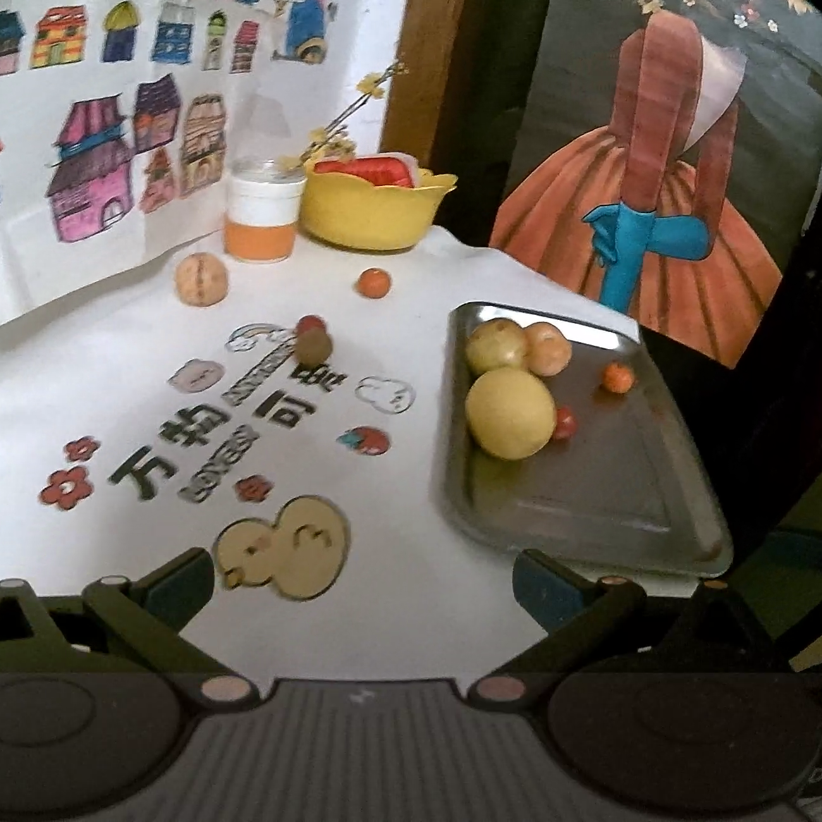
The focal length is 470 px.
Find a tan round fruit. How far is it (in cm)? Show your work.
Position in the image: (509, 406)
Opposite edges: (490, 371), (531, 454)
Size in pixels = sqrt((531 - 490)^2 + (454 - 371)^2) = 93 px
Physical size ≈ 5.7 cm
Depth = focal length * physical size / size in pixels = 470 * 5.7 / 93 = 28.8 cm
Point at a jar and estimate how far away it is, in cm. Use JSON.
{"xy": [263, 201], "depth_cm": 41.8}
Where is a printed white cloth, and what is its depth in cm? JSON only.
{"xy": [417, 601], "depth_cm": 20.8}
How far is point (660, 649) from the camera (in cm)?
6.2
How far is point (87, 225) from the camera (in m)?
0.28
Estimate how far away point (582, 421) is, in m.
0.34
